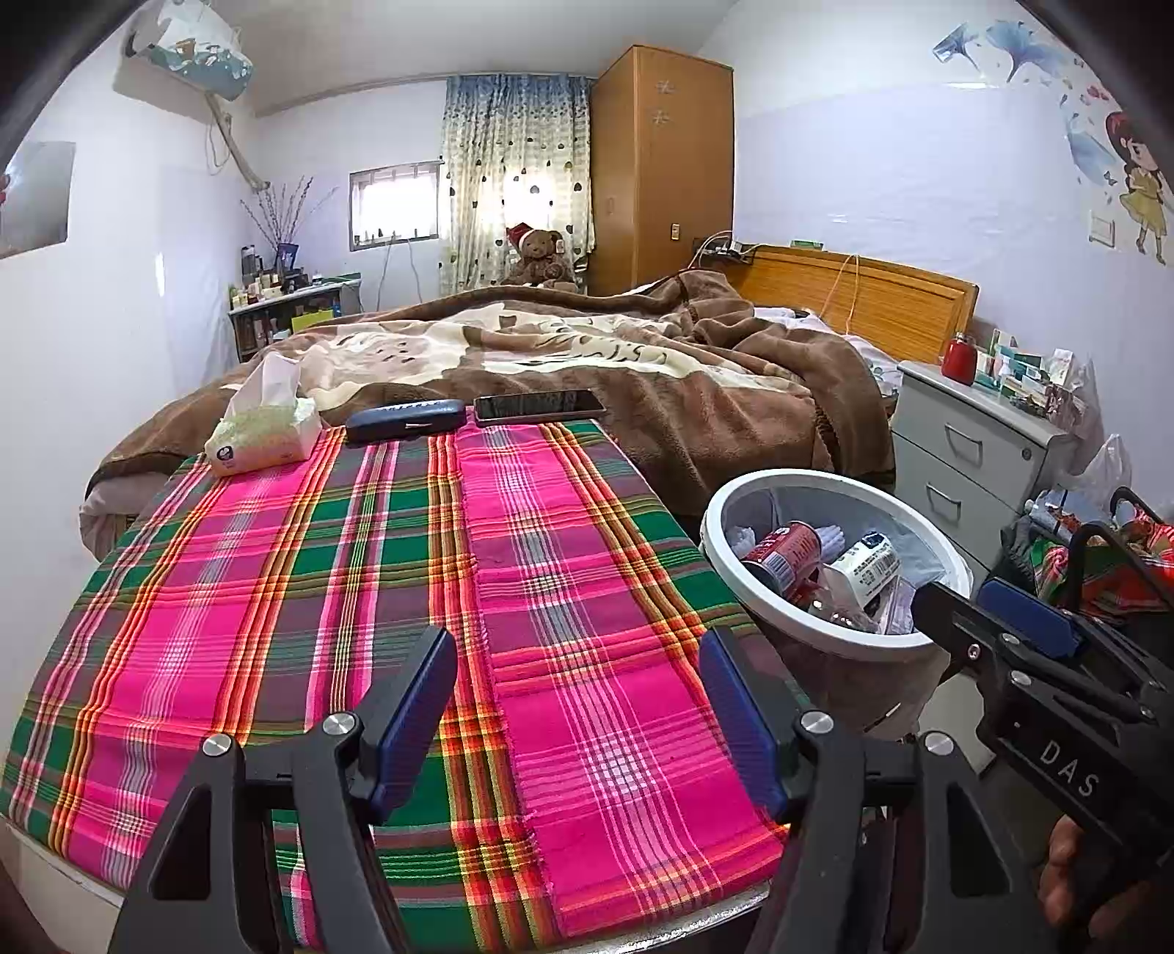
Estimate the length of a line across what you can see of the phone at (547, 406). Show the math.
True size ≈ 15.6 cm
Opposite edges: (475, 412), (601, 403)
Size in pixels = √((601 − 475)² + (412 − 403)²) = 126 px
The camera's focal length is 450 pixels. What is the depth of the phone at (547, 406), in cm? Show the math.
Depth = focal length × true size / size in pixels = 450 × 15.6 / 126 = 55.7 cm
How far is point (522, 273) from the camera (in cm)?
237.4
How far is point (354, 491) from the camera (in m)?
0.386
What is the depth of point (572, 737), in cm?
19.3
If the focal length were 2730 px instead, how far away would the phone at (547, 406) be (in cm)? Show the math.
Depth = focal length × true size / size in pixels = 2730 × 15.6 / 126 = 338.0 cm
